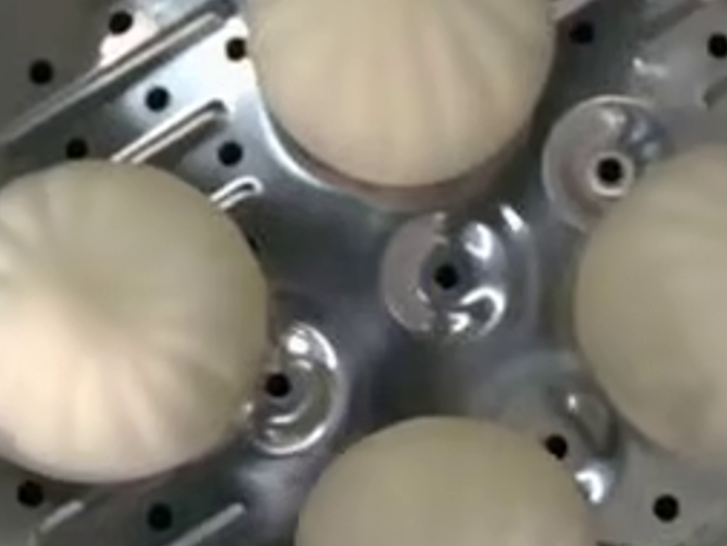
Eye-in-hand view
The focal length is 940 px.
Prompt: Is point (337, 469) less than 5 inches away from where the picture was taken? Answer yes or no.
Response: No.

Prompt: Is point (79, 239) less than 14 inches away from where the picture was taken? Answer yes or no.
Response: Yes.

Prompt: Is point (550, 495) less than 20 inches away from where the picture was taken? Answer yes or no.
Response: Yes.

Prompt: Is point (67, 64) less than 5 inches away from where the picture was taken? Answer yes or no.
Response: No.

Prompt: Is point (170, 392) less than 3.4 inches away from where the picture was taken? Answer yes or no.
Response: No.

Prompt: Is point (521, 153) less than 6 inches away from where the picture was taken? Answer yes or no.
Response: No.

